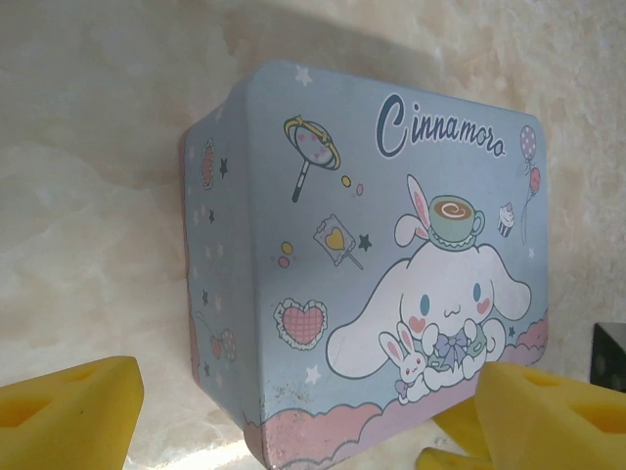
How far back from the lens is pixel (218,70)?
About 7.1 in

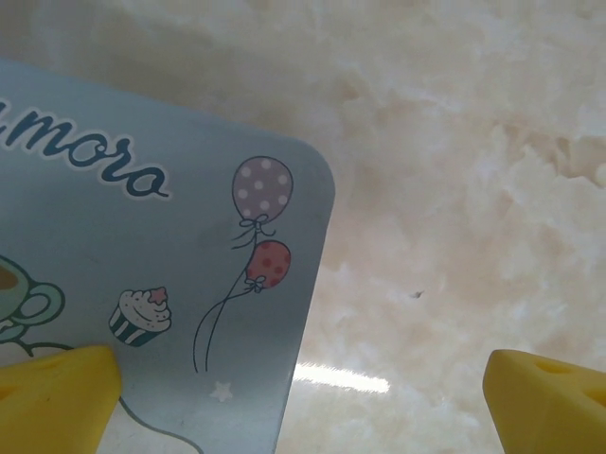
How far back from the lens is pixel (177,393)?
About 3.5 in

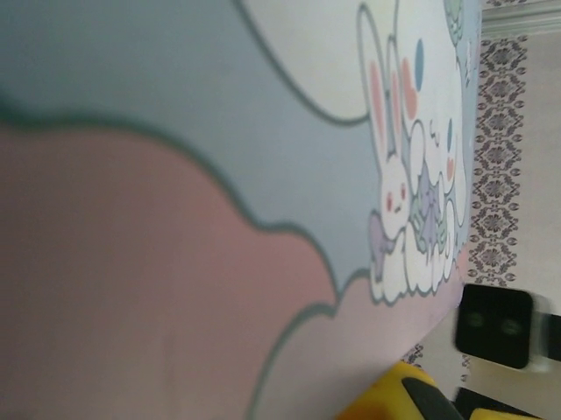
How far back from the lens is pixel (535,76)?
About 23.1 in

